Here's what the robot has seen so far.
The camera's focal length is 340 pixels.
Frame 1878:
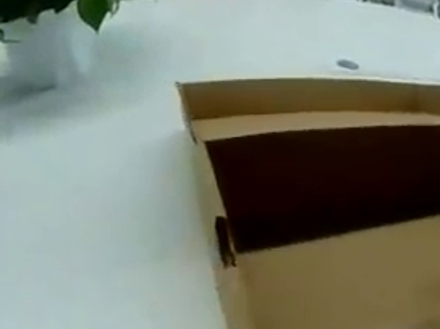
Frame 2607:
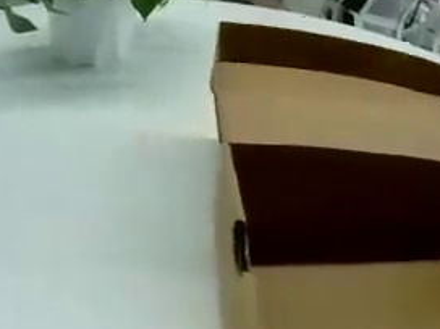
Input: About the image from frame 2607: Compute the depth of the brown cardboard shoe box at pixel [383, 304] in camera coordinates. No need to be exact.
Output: 202 millimetres
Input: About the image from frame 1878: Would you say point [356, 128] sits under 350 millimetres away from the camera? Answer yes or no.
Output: yes
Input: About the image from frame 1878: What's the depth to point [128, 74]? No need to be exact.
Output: 495 millimetres
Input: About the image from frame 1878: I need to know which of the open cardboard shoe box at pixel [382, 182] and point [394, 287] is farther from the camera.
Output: the open cardboard shoe box at pixel [382, 182]
